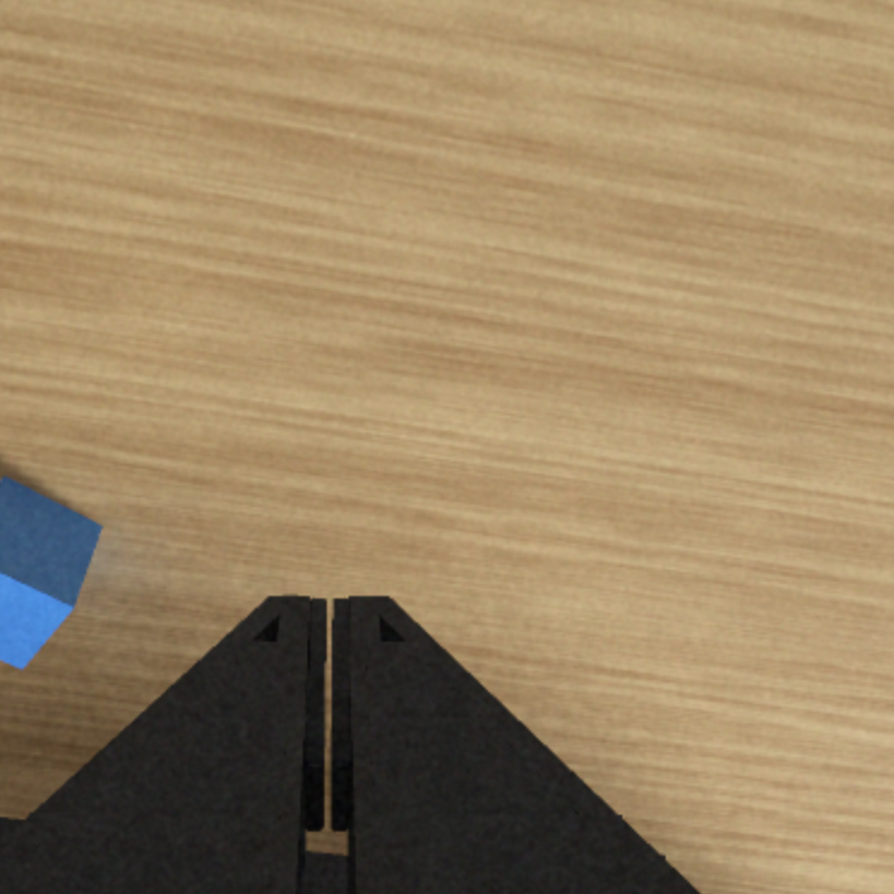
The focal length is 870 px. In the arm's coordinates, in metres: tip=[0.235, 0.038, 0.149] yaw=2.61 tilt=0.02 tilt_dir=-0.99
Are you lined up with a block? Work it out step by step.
Block: at (13, 575)
Spot straight below the gripper: (341, 265)
Offset right in the image ≈ -0.073 m
Offset up in the image ≈ -0.066 m
Image right, in the arm's axes = (cos(yaw), sin(yaw)) = (cos(2.61), sin(2.61)) = (-0.862, 0.507)
Image up, in the arm's axes = (-sin(yaw), cos(yaw)) = (-0.507, -0.862)
Move = offset right × image right + offset up × image up = -0.073 × (-0.862, 0.507) + (-0.066) × (-0.507, -0.862) = (0.096, 0.020) m
Goal = tip + move = (0.235, 0.038) + (0.096, 0.020) = (0.331, 0.058) m
Distance to move = √(0.096² + 0.020²) = 0.098 m
Lined up (within 0.02 m)? 0.098 ≥ 0.02, so no
